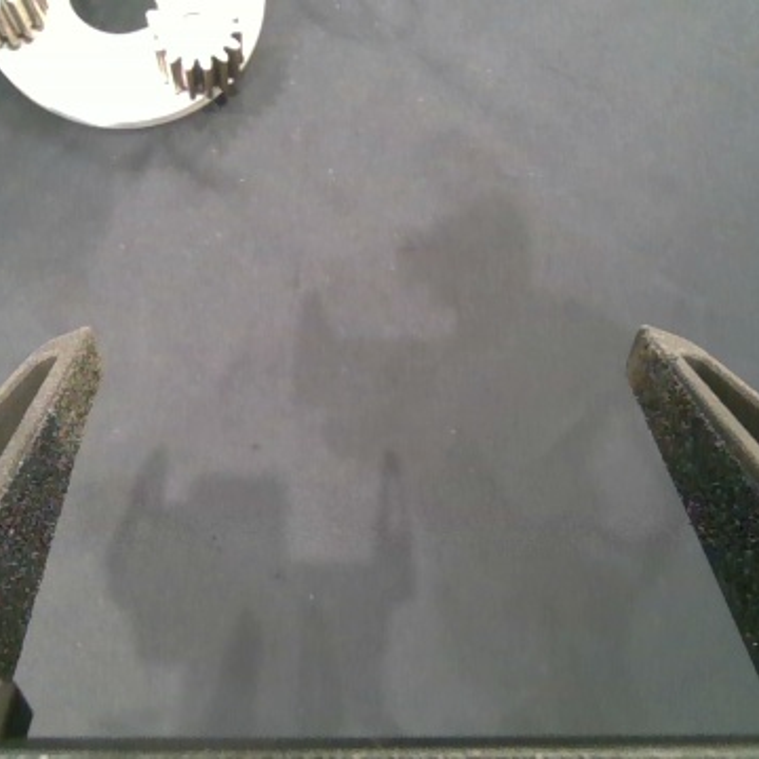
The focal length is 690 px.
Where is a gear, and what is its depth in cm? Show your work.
Position in the image: (190, 32)
Edges: (157, 49), (243, 49)
Span in pixels = 243 − 157 = 86 px
Physical span ≈ 3.9 cm
Depth = focal length × physical span / span in pixels = 690 × 3.9 / 86 = 31.3 cm
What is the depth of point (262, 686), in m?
0.298
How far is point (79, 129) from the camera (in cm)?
32.4
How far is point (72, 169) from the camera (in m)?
0.321
